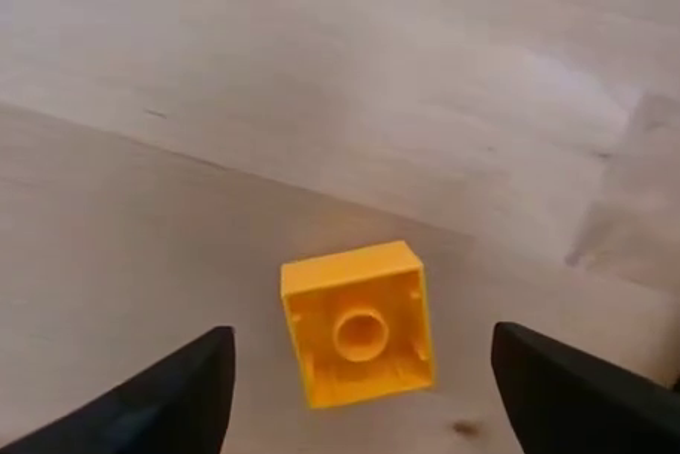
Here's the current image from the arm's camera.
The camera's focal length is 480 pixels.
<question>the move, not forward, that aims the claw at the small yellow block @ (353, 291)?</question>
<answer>left 0.004 metres, up 0.012 metres</answer>
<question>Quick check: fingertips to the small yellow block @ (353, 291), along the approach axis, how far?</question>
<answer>approx. 0.007 metres</answer>
